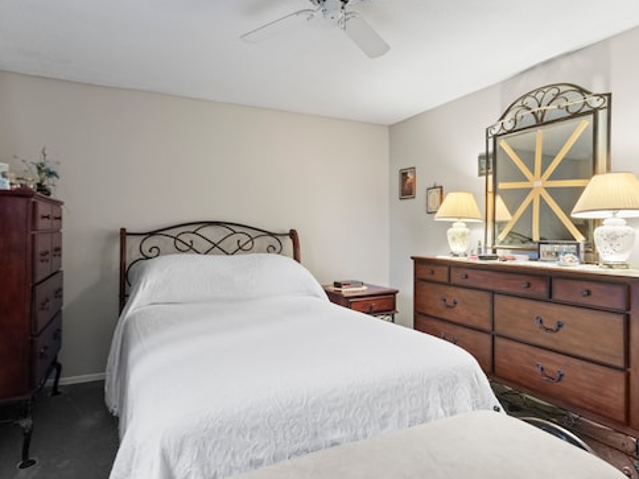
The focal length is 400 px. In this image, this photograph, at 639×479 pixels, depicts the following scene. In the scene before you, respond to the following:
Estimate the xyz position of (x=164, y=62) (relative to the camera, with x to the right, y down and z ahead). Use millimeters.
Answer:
(-1094, -1245, 2756)

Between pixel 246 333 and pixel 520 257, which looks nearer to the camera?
pixel 246 333

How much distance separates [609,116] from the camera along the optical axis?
2.47m

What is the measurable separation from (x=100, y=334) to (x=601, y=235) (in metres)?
3.54

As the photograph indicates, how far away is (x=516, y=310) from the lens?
8.11ft

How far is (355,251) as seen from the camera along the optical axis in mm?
4260

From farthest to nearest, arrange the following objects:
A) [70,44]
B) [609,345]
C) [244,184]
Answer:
[244,184] → [70,44] → [609,345]

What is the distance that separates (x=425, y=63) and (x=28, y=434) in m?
3.27

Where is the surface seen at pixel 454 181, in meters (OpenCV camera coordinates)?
(1.21, -0.52, 3.61)

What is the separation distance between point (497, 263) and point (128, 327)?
2.29 meters

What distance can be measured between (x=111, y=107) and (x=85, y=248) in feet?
3.82

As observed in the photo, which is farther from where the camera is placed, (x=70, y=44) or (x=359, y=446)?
(x=70, y=44)

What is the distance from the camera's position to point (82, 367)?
315 cm

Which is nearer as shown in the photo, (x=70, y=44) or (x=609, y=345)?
(x=609, y=345)

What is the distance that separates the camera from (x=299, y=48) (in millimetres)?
2561

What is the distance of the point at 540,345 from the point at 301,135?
2723mm

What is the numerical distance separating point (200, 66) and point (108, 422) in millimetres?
2482

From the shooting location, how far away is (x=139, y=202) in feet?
10.8

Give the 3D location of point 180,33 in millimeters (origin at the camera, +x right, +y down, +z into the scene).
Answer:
(-843, -1243, 2365)

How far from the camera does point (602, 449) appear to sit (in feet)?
6.96

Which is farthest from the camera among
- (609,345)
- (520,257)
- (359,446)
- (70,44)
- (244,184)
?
(244,184)

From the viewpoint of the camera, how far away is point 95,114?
3140 millimetres

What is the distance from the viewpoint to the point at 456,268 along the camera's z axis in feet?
9.41
